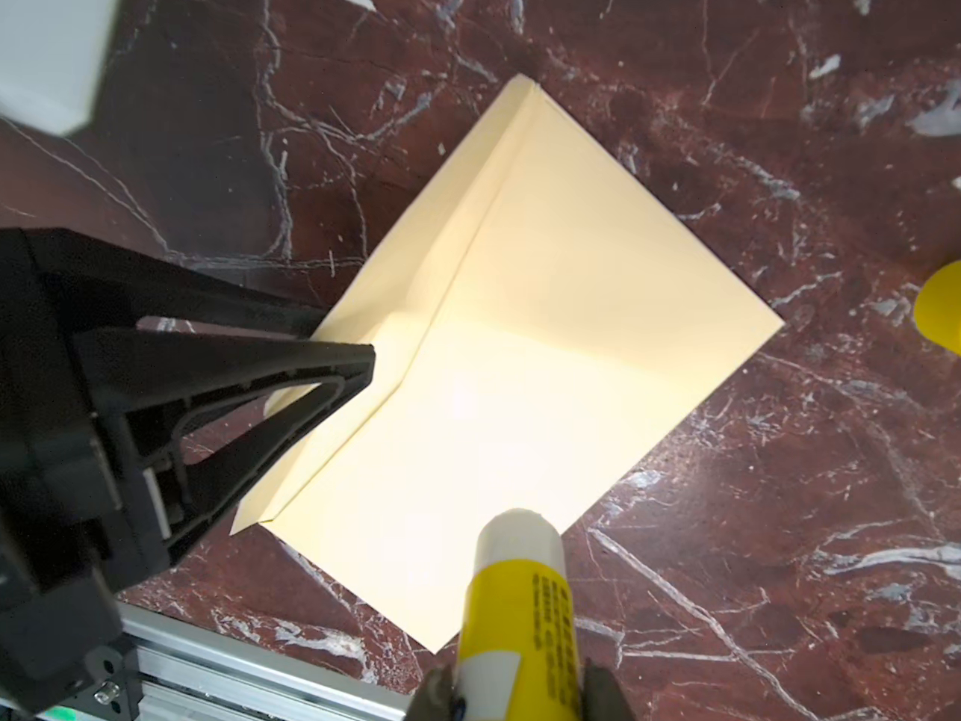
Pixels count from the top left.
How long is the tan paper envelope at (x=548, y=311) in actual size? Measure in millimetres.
About 217mm
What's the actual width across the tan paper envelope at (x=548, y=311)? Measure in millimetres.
About 126mm
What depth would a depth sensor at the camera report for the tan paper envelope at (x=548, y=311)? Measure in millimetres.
About 184mm
